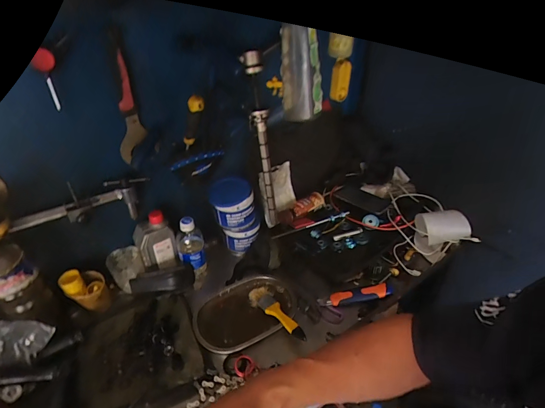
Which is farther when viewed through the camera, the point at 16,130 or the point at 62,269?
the point at 62,269

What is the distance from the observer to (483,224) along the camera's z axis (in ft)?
2.674

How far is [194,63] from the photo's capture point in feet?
1.864

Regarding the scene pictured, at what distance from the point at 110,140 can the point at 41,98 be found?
12.2 cm

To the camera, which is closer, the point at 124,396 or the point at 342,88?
the point at 124,396

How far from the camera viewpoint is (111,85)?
1.869ft

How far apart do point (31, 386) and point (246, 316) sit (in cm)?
40.1

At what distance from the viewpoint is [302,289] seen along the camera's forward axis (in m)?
0.771

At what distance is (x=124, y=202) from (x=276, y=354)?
0.431 meters

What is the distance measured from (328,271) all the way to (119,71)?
0.599 meters

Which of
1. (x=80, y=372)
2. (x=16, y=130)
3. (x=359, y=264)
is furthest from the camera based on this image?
(x=359, y=264)

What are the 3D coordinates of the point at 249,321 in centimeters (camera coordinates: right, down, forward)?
(-4.8, 24.6, 67.7)

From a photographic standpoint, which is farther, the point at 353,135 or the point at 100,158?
the point at 353,135

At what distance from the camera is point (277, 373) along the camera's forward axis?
1.099ft

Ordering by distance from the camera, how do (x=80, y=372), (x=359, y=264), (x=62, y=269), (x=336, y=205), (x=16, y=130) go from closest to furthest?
(x=16, y=130) < (x=80, y=372) < (x=62, y=269) < (x=359, y=264) < (x=336, y=205)

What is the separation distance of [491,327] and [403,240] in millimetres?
538

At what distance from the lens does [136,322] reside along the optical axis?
2.232ft

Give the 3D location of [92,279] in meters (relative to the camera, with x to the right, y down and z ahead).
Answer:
(-0.383, 0.160, 0.688)

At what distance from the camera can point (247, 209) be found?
78.5 centimetres

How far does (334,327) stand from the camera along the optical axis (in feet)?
2.240

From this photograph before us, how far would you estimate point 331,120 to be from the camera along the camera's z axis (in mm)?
797

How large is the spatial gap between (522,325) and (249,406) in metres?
0.248

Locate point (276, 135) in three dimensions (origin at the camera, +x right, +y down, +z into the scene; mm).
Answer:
(11, -180, 853)
